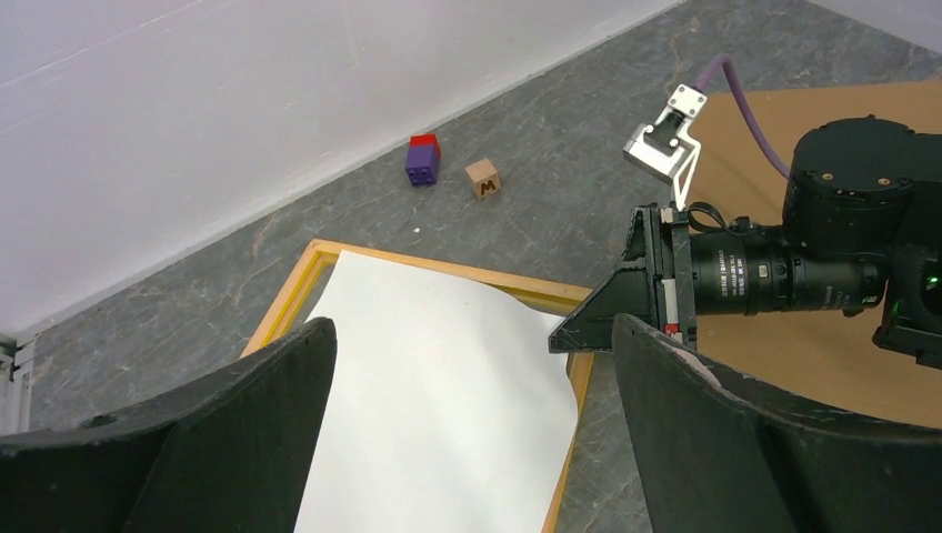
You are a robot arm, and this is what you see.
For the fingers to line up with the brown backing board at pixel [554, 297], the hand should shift 7.5 cm right.
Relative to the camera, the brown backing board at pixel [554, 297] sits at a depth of 45.7 cm.
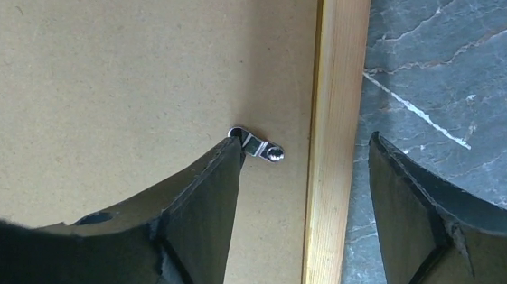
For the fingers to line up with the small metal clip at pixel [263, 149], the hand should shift 1.7 cm left.
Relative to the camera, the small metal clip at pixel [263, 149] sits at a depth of 16.4 cm.
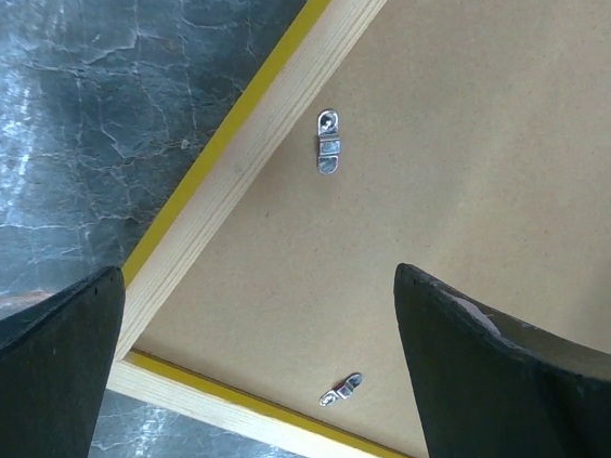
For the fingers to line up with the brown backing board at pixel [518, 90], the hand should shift 10.5 cm right.
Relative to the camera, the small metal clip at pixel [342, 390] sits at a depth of 22.5 cm.
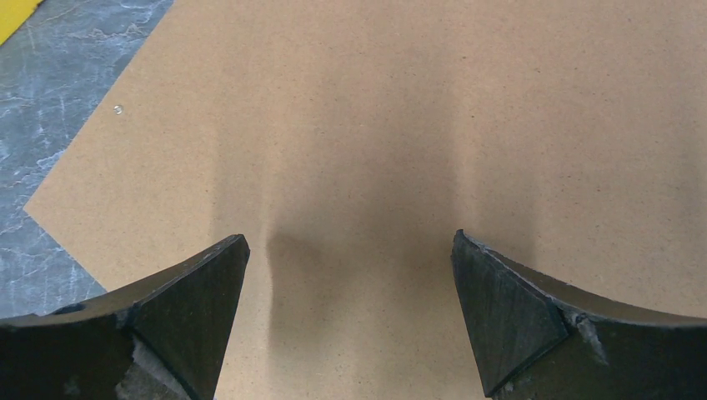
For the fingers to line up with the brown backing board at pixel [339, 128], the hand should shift 0.4 cm left.
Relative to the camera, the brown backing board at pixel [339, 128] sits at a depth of 17.1 cm.
